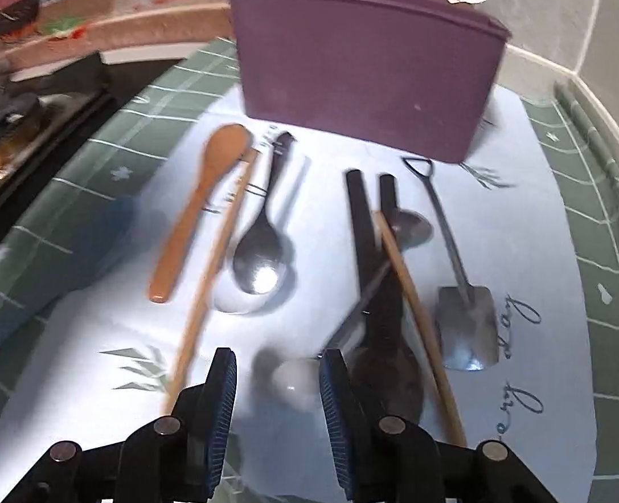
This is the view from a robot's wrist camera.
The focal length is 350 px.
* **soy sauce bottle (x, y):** not in this picture
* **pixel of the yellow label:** no yellow label in view
* **deeper object, the upright purple holder seen at (364, 65) vs the surface at (577, 317):** the upright purple holder seen at (364, 65)
* **the surface at (488, 404) z-depth:** 13.4 cm
* **wooden spoon in view:** yes
